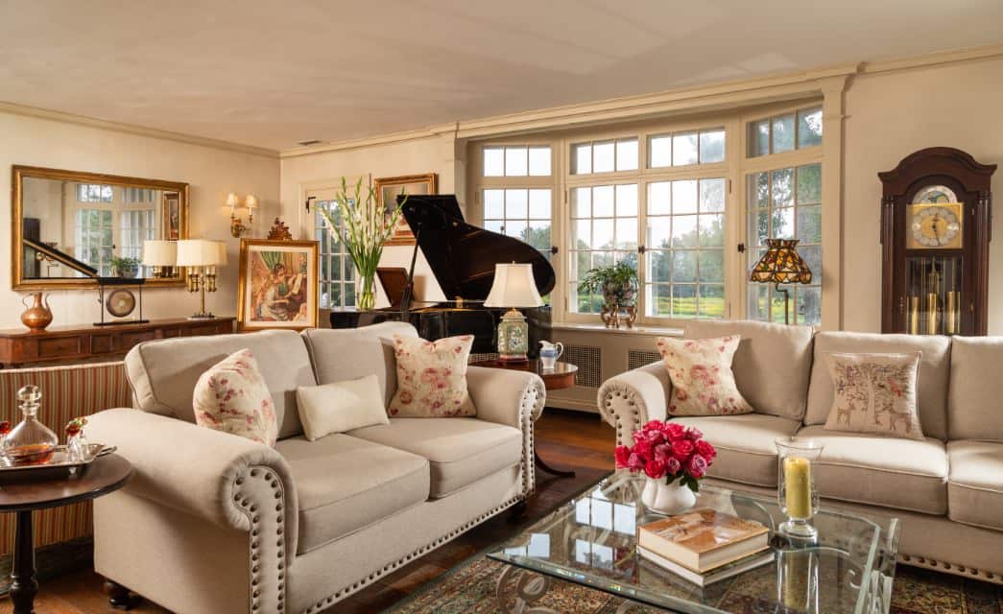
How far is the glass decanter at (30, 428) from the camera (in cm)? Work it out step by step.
Edge pixels: (29, 385), (29, 464)
Real span ~ 23.8 cm
Span in pixels = 464 - 385 = 79 px
Focal length ~ 670 px
Distance from the camera = focal length * real span / span in pixels = 670 * 23.8 / 79 = 201.8 cm
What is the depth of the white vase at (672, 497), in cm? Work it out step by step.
Edge pixels: (642, 490), (695, 504)
Real span ~ 17.6 cm
Span in pixels = sqrt((695 - 642)**2 + (504 - 490)**2) = 55 px
Distance from the camera = focal length * real span / span in pixels = 670 * 17.6 / 55 = 214.4 cm
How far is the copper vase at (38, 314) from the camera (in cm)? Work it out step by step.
Edge pixels: (37, 290), (37, 332)
Real span ~ 30.6 cm
Span in pixels = 332 - 290 = 42 px
Distance from the camera = focal length * real span / span in pixels = 670 * 30.6 / 42 = 488.1 cm
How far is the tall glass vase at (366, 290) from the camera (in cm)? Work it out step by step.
Edge pixels: (365, 275), (365, 310)
Real span ~ 27.8 cm
Span in pixels = 310 - 275 = 35 px
Distance from the camera = focal length * real span / span in pixels = 670 * 27.8 / 35 = 532.2 cm
